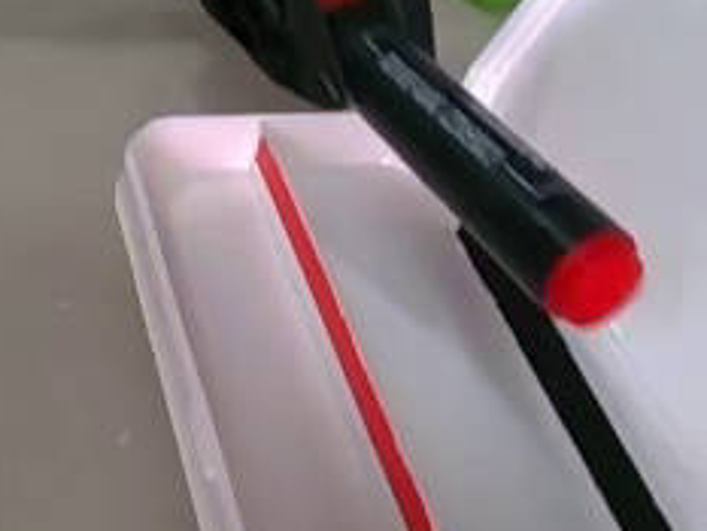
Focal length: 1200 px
Check whether the width of the red marker at (559, 244) is under 3cm.
Yes.

